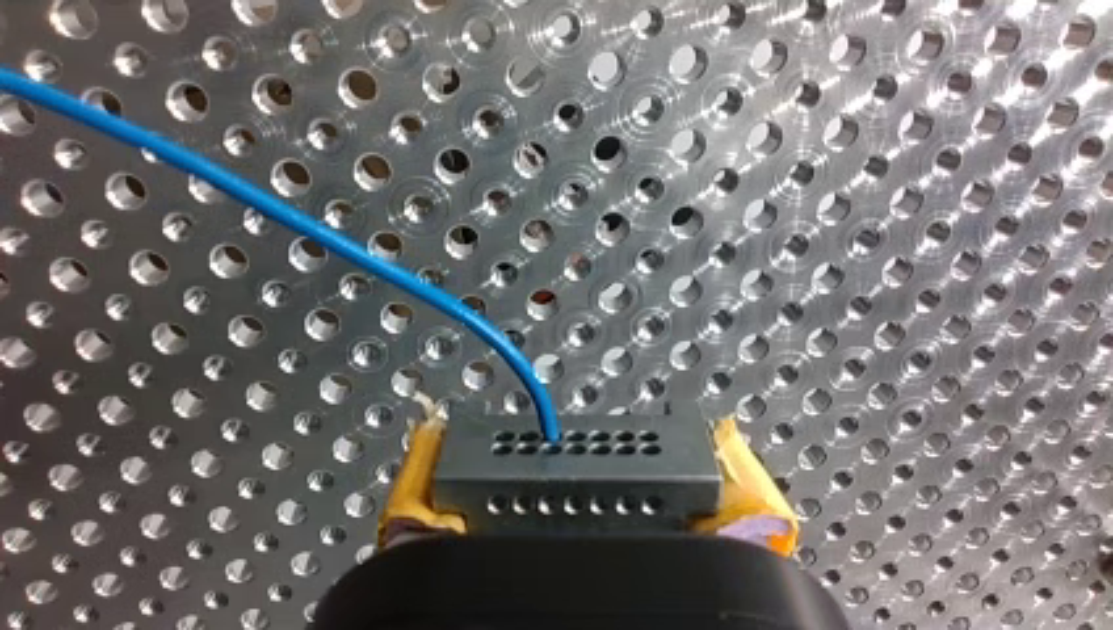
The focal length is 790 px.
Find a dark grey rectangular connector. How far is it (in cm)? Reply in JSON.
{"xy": [623, 479], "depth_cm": 11.0}
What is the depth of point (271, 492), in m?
0.236
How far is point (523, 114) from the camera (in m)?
0.196
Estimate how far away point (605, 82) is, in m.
0.195
